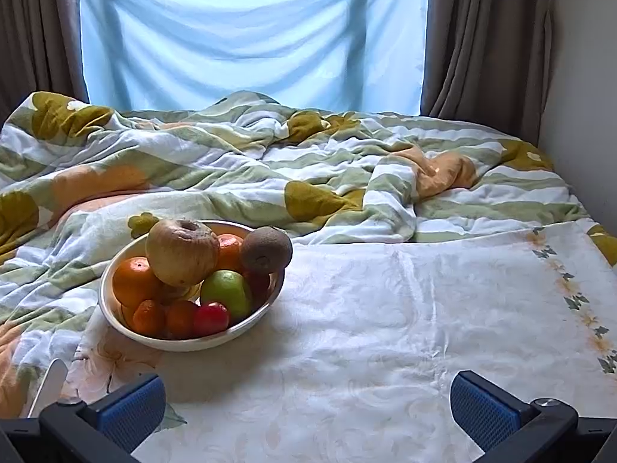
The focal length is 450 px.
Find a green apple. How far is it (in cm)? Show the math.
Position in the image: (225, 287)
Endpoints: (206, 279), (251, 308)
Span in pixels = sqrt((251 - 206)**2 + (308 - 279)**2) = 54 px
True span ~ 5.0 cm
Depth = focal length * true span / span in pixels = 450 * 5.0 / 54 = 41.7 cm
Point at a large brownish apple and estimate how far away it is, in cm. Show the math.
Position in the image: (182, 247)
Endpoints: (147, 253), (218, 253)
Span in pixels = 218 - 147 = 71 px
True span ~ 6.6 cm
Depth = focal length * true span / span in pixels = 450 * 6.6 / 71 = 41.8 cm
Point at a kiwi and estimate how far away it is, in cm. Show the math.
Position in the image: (265, 250)
Endpoints: (240, 250), (292, 250)
Span in pixels = 292 - 240 = 52 px
True span ~ 4.9 cm
Depth = focal length * true span / span in pixels = 450 * 4.9 / 52 = 42.4 cm
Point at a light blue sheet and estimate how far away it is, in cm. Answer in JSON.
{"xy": [305, 26], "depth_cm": 139.6}
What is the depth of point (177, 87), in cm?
150.0
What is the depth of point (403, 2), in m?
1.348
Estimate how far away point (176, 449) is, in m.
0.325
